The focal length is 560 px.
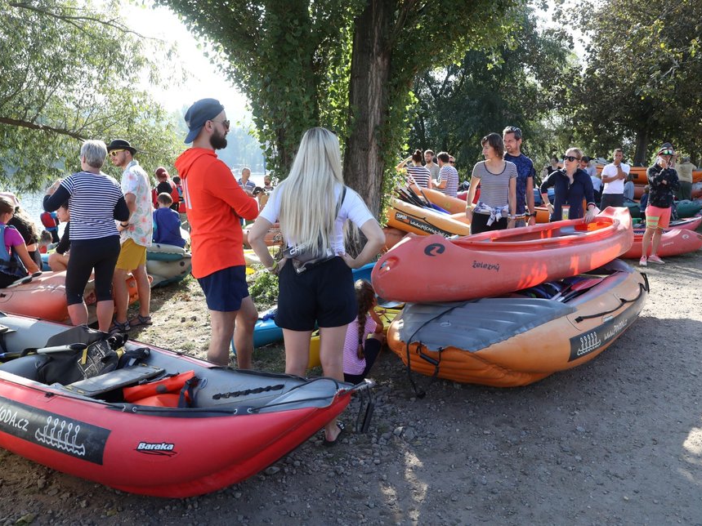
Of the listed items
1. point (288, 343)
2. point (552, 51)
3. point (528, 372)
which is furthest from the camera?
point (552, 51)

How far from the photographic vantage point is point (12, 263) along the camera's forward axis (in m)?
5.43

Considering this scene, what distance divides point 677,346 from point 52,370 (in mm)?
5031

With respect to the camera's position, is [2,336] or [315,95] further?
[315,95]

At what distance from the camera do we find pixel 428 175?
11.5 metres

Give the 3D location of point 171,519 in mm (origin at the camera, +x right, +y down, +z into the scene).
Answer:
(-898, 1280, 2831)

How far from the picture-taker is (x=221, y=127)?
11.6 feet

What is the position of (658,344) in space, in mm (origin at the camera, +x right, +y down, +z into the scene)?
(2781, 736, 5067)

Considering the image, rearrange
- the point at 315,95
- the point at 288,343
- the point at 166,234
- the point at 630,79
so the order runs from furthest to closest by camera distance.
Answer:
1. the point at 630,79
2. the point at 166,234
3. the point at 315,95
4. the point at 288,343

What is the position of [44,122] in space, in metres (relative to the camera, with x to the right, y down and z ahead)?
(-6.35, -2.91, 11.78)

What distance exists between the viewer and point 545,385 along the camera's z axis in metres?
4.28

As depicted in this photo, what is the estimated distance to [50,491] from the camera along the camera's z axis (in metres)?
3.09

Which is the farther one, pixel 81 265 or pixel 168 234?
pixel 168 234

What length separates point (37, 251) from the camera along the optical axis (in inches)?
254

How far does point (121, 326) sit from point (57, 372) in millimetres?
1913

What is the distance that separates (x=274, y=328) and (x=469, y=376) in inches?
75.7

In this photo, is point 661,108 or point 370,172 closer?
point 370,172

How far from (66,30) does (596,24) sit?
1539cm

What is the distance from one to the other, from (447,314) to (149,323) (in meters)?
3.34

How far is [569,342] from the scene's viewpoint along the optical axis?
3.89m

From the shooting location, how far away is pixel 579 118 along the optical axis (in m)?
20.0

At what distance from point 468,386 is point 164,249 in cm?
442

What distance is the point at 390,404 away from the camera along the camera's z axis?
4.06 m
